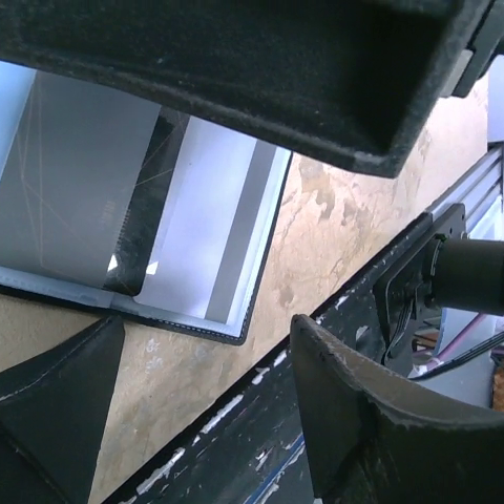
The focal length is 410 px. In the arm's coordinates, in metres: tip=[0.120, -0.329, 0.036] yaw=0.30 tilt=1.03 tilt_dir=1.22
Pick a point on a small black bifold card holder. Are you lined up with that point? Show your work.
Small black bifold card holder: pixel (47, 188)
Going straight down, the gripper lands at: (173, 316)
Offset right in the image ~ -0.049 m
Offset up in the image ~ 0.047 m
Image right, in the arm's axes = (cos(yaw), sin(yaw)) = (cos(0.30), sin(0.30)) = (0.955, 0.296)
Image up, in the arm's axes = (-sin(yaw), cos(yaw)) = (-0.296, 0.955)
Move = offset right * image right + offset up * image up = -0.049 * (0.955, 0.296) + 0.047 * (-0.296, 0.955) = (-0.061, 0.030) m
New position = tip + move = (0.120, -0.329) + (-0.061, 0.030) = (0.059, -0.299) m
Distance to move = sqrt((-0.061)**2 + 0.030**2) = 0.068 m
Lined up (within 0.02 m)? 0.068 >= 0.02, so no
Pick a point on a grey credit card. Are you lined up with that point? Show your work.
Grey credit card: pixel (80, 198)
Going straight down, the gripper lands at: (173, 316)
Offset right in the image ~ -0.040 m
Offset up in the image ~ 0.044 m
Image right, in the arm's axes = (cos(yaw), sin(yaw)) = (cos(0.30), sin(0.30)) = (0.955, 0.296)
Image up, in the arm's axes = (-sin(yaw), cos(yaw)) = (-0.296, 0.955)
Move = offset right * image right + offset up * image up = -0.040 * (0.955, 0.296) + 0.044 * (-0.296, 0.955) = (-0.051, 0.030) m
New position = tip + move = (0.120, -0.329) + (-0.051, 0.030) = (0.069, -0.299) m
Distance to move = sqrt((-0.051)**2 + 0.030**2) = 0.059 m
Lined up (within 0.02 m)? 0.059 >= 0.02, so no
